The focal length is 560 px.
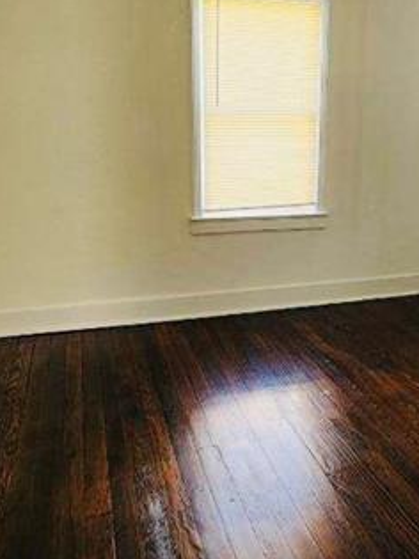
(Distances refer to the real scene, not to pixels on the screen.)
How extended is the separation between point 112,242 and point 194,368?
1033 mm

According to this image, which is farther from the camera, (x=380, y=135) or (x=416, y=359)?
(x=380, y=135)

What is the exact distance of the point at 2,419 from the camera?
2.66 metres

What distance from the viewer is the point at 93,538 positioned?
6.21 ft

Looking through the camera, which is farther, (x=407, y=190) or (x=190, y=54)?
(x=407, y=190)

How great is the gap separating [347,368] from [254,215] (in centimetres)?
127

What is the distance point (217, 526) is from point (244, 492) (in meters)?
0.20

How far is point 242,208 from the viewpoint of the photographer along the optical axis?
12.5ft

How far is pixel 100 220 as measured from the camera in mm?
3585

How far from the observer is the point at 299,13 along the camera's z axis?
11.7 ft

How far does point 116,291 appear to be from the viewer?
3.72 meters

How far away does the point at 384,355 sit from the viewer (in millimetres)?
3188

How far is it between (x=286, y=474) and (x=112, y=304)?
6.23ft

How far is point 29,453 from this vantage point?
2.39m

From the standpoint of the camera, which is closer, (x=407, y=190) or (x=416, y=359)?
(x=416, y=359)

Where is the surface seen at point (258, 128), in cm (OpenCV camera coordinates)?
(34, -102, 367)

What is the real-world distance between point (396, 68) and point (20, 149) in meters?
2.57

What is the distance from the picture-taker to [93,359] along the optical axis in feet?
10.7

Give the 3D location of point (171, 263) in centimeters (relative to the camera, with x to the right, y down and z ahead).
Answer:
(-23, -12, 376)

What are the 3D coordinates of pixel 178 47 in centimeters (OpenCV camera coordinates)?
(-17, -144, 341)

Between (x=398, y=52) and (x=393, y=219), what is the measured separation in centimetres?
121
